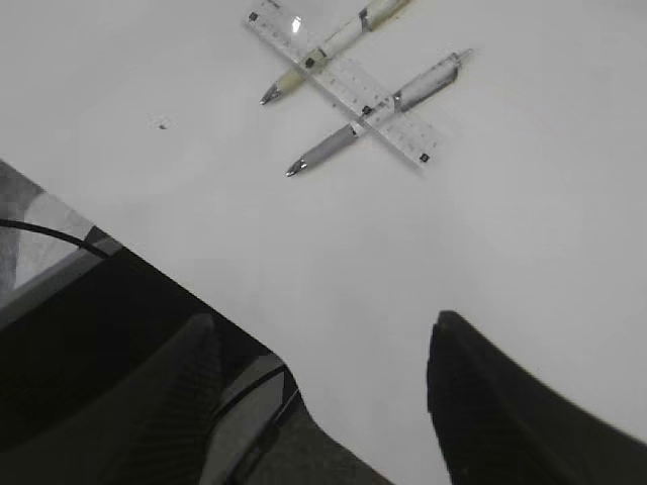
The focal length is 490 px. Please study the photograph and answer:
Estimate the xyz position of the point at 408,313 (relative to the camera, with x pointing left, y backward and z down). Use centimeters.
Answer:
(-5.8, -34.3, 6.3)

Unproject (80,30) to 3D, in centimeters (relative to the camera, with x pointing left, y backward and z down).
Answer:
(17.9, -36.5, -14.1)

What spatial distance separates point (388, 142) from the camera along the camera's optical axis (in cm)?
34.4

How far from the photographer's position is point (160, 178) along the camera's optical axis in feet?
1.182

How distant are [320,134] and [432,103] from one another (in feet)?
0.259

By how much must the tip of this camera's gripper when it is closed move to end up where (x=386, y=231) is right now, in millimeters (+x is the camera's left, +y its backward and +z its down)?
(-44, -223, -19)

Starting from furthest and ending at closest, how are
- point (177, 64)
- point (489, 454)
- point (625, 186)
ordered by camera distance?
point (177, 64)
point (625, 186)
point (489, 454)

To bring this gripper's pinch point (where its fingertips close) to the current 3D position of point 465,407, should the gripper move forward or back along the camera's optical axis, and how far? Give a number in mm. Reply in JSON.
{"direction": "back", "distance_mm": 27}

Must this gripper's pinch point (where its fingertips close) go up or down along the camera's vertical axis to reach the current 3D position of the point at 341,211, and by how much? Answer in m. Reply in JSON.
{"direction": "up", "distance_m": 0.034}

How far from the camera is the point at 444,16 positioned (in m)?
0.339

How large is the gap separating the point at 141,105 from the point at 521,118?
266 mm

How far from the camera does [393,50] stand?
342mm

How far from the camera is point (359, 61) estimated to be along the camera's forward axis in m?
0.344

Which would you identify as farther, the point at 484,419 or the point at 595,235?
the point at 595,235

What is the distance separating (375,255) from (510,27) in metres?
0.177

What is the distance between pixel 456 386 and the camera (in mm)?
98

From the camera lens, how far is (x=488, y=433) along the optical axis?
0.083 meters

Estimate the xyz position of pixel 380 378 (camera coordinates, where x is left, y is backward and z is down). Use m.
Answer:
(-0.038, -0.346, 0.108)

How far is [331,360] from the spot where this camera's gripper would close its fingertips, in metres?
0.239

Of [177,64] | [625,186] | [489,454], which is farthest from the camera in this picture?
[177,64]

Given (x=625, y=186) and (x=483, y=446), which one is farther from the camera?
(x=625, y=186)

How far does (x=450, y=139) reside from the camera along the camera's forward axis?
33.9cm

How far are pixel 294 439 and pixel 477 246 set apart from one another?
93.9cm

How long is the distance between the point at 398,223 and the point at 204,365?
25.3 cm

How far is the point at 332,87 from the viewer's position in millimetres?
340

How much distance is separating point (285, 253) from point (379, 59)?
150 mm

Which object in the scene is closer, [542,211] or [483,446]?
[483,446]
